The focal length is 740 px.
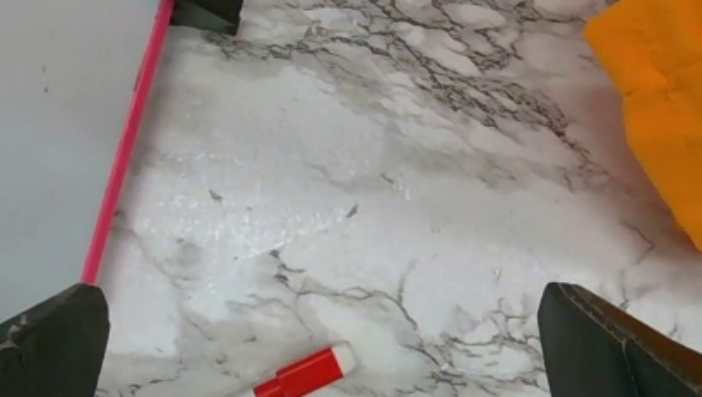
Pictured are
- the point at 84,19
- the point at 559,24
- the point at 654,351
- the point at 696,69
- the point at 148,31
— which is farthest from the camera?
the point at 559,24

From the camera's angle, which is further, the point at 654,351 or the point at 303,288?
the point at 303,288

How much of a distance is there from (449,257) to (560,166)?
6.2cm

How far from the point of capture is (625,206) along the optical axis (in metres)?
0.311

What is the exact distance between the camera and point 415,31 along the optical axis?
1.035ft

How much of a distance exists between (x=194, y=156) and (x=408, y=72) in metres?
0.095

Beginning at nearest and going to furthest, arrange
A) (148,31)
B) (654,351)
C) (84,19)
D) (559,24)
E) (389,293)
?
1. (654,351)
2. (84,19)
3. (148,31)
4. (389,293)
5. (559,24)

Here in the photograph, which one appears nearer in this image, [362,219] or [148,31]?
[148,31]

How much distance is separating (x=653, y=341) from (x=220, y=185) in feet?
0.709

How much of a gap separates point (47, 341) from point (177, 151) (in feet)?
0.617

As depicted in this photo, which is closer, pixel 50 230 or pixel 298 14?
pixel 50 230

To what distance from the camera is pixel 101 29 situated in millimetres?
261

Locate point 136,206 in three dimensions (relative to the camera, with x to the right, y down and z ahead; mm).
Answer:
(-85, 3, 296)

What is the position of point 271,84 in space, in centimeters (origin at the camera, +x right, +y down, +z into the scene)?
(-3.3, -4.7, 30.7)

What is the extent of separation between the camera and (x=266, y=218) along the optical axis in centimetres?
29.9

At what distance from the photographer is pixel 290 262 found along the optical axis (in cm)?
29.7

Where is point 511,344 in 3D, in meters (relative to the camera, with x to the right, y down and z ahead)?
(0.065, 0.060, 0.299)

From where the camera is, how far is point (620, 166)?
31.4 centimetres

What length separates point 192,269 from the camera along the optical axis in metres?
0.294

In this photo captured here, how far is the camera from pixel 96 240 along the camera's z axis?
0.895 feet

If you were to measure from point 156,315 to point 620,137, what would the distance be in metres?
0.206

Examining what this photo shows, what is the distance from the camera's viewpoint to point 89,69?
0.854 feet

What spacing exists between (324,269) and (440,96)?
0.087 metres
